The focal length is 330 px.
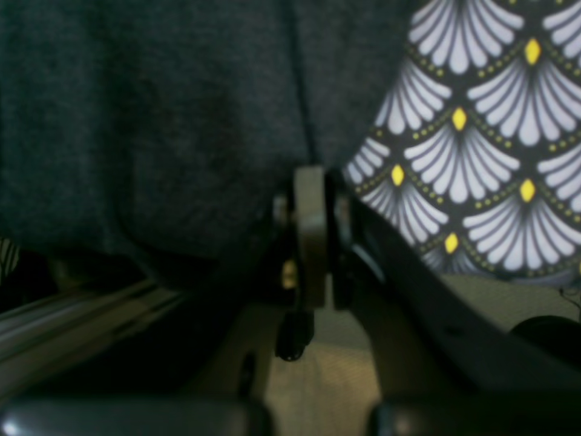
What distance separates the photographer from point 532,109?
3.53 inches

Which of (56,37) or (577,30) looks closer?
(577,30)

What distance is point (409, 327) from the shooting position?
5.9cm

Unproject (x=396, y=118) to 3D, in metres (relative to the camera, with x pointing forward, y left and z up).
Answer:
(0.104, -0.035, 0.032)

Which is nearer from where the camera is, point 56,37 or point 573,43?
point 573,43

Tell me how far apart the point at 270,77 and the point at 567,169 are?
9.7cm

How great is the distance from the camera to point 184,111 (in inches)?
5.17

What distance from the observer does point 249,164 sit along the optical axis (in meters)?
0.125

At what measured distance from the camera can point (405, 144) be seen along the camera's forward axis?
0.105 metres

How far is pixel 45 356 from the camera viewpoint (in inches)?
12.81

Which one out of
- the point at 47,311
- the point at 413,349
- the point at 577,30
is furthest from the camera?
the point at 47,311

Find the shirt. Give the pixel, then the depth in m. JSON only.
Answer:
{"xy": [118, 121], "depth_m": 0.142}

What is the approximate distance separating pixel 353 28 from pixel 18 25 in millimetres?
145

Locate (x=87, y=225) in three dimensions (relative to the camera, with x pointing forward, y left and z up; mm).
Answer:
(160, 91, -3)

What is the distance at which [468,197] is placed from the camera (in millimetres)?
100

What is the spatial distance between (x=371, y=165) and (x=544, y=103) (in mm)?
53

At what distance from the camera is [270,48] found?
113mm

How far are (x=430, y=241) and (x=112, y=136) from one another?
0.132 metres
